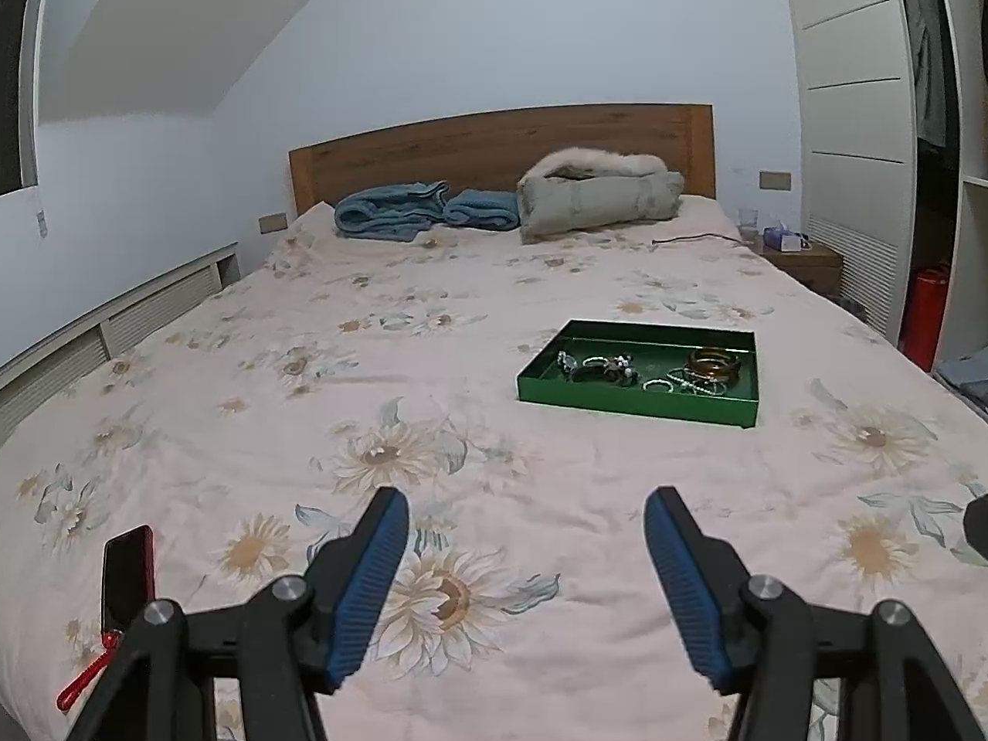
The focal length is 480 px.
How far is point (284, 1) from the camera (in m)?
1.459
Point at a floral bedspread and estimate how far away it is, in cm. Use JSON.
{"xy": [527, 704], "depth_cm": 25.1}
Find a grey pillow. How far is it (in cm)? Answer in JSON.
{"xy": [553, 205], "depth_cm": 143.7}
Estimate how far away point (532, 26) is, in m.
1.612
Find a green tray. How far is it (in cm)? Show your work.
Pixel: (660, 348)
Endpoints: (536, 356), (757, 380)
Apparent size = sqrt((757 - 536)**2 + (380 - 356)**2) = 222 px
Physical size ~ 31.4 cm
Distance from the camera = focal length * physical size / apparent size = 480 * 31.4 / 222 = 67.9 cm
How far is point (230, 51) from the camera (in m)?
1.497
